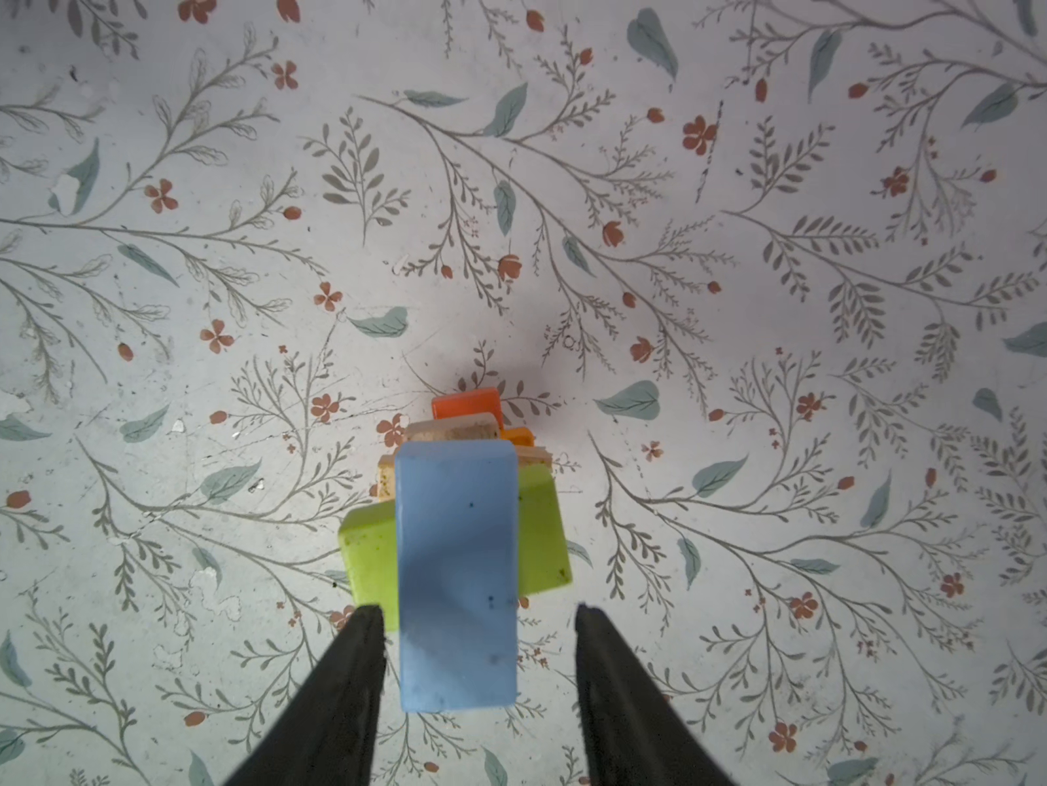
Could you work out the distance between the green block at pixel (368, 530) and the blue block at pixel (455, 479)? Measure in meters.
approximately 0.032 m

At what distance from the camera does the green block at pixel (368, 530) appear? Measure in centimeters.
approximately 11.6 cm

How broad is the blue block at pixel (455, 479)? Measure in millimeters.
approximately 28 mm

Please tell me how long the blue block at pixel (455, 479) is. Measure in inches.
approximately 2.4 in

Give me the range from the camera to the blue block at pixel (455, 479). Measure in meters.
approximately 0.102 m

